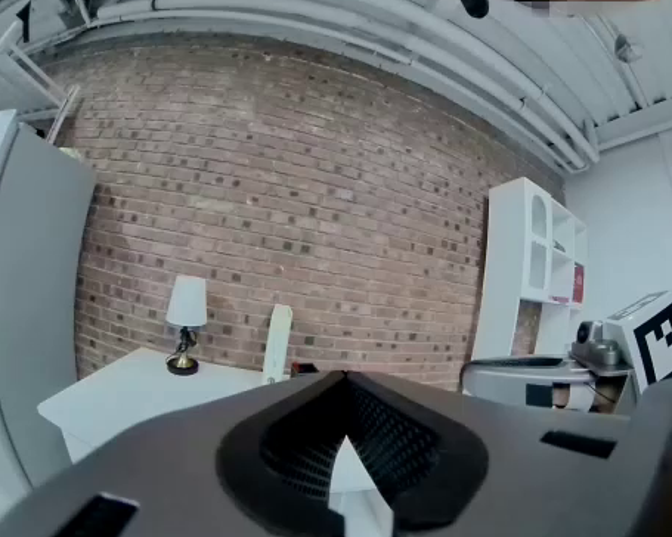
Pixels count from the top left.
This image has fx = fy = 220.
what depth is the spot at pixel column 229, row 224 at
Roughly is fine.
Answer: Approximately 96 cm.
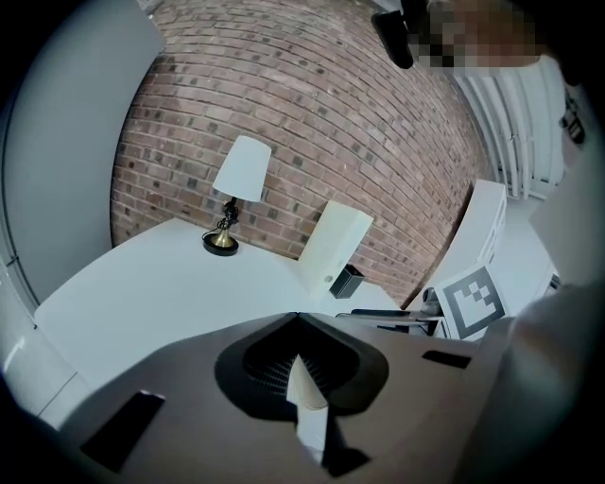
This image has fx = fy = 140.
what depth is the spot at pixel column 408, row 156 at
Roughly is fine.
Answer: Approximately 60 cm.
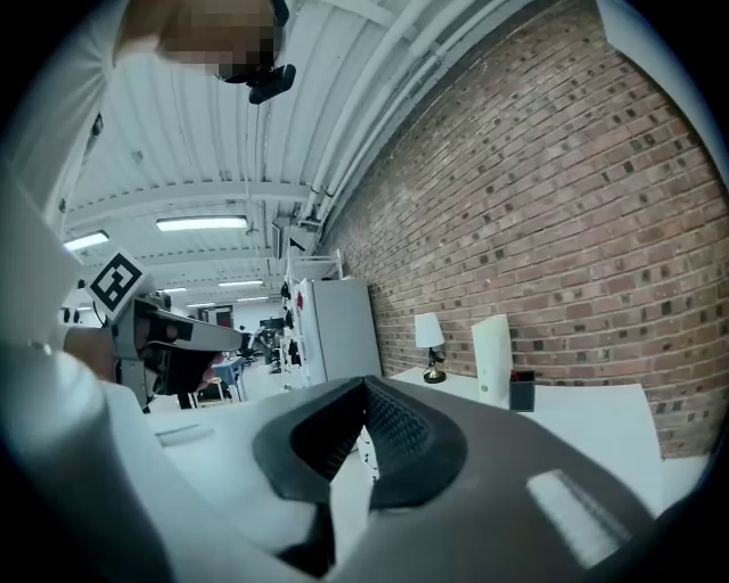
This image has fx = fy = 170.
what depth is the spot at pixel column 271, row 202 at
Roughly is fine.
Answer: Approximately 223 cm.
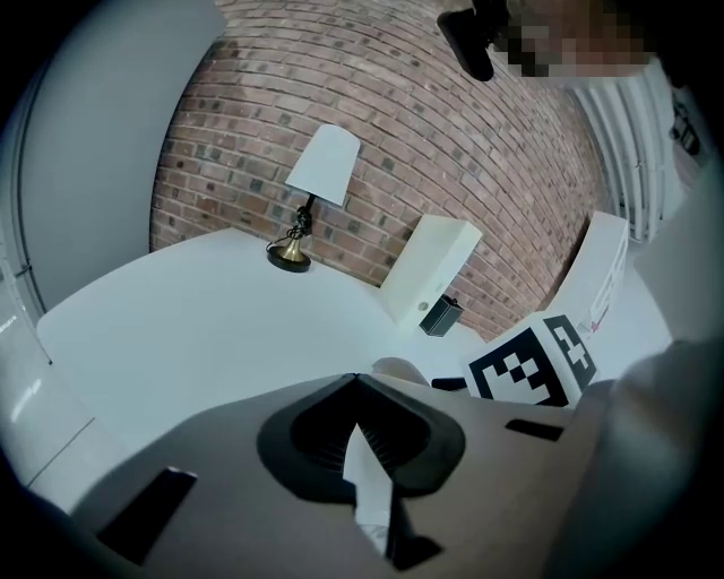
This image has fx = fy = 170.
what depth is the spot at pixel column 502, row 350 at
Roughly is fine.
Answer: Approximately 9 cm.
